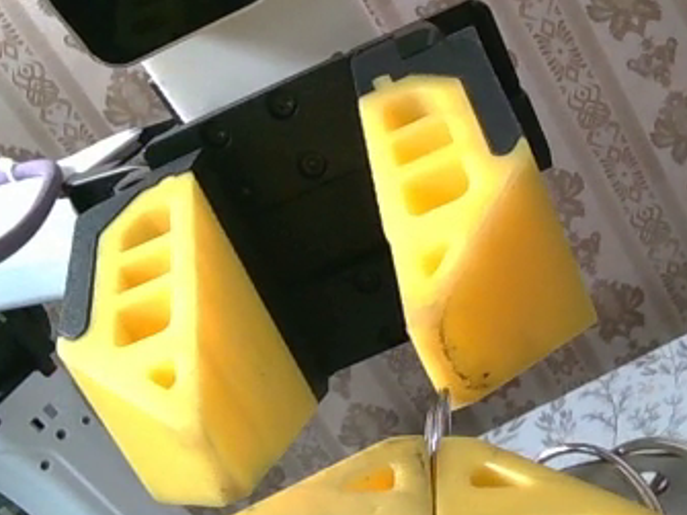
### the depth at pixel <452, 226>? Answer in centimeters. A rough figure will do.
12 centimetres

### Depth of pixel <530, 58> from the viewer? Answer in centimeters. A rough figure will do.
69 centimetres

### How far back from the lens is pixel <419, 491>? Answer in centimeters. A rough figure will do.
8 centimetres

### does pixel <39, 130> sit further than 40 centimetres away from the lens
yes

### Where along the depth axis is pixel <517, 1>, counting from the camera? Answer in centimeters. A rough figure will do.
67 centimetres

